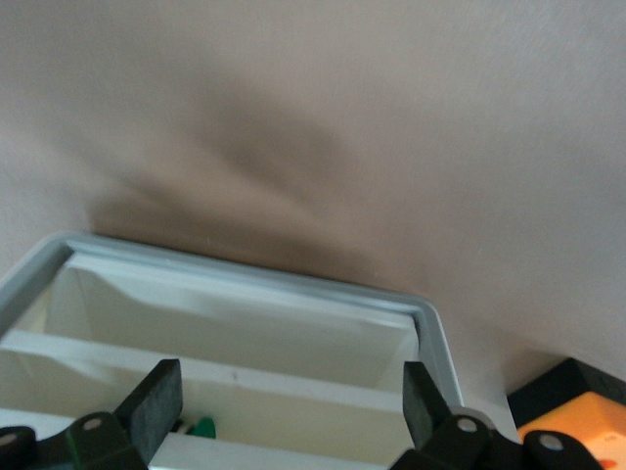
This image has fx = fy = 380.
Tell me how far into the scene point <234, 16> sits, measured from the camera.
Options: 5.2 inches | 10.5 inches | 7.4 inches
7.4 inches

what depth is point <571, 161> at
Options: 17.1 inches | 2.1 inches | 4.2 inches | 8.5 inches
8.5 inches

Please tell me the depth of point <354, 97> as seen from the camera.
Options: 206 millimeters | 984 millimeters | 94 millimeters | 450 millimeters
206 millimeters

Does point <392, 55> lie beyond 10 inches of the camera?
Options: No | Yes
No

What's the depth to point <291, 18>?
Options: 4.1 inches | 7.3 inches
7.3 inches

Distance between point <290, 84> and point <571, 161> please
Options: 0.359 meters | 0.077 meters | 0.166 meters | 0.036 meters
0.166 meters

